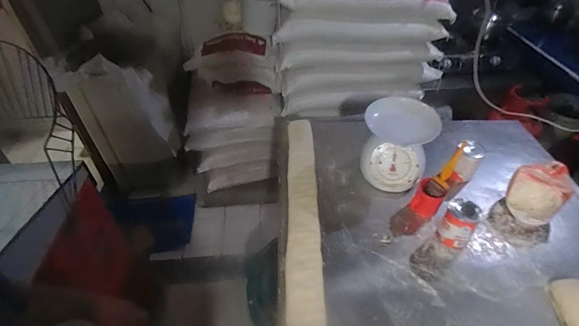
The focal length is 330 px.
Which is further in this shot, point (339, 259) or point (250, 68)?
point (250, 68)

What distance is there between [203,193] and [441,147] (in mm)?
1357

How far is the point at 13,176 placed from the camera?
3.532 ft

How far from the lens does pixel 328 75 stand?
1.54 m

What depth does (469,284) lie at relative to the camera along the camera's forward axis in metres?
0.75

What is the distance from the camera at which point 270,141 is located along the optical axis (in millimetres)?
1848

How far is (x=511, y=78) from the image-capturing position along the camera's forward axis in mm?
1833

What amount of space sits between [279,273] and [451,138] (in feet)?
2.43

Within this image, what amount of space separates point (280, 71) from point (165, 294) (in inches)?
47.15

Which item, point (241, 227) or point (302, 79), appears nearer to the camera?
point (302, 79)

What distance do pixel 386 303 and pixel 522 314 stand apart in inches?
10.91

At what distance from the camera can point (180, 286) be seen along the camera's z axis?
1654 mm

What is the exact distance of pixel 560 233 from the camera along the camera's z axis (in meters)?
0.84

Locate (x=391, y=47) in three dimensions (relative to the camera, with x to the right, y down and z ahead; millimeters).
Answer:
(443, -503, 1458)

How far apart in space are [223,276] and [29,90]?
43.67 inches

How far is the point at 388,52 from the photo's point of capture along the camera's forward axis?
1.48 m

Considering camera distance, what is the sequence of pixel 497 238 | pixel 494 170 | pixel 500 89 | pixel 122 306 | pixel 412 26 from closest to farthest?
pixel 122 306 → pixel 497 238 → pixel 494 170 → pixel 412 26 → pixel 500 89

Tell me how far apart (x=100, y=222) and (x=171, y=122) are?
73.5 cm

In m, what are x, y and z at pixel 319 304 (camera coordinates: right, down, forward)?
(0.062, 0.298, 0.703)

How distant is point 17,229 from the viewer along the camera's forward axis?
877mm

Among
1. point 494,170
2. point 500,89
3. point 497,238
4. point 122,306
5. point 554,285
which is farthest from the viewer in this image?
point 500,89

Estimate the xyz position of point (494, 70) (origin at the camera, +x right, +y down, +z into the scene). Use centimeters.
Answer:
(114.1, -51.3, 186.5)

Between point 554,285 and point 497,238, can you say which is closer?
point 554,285
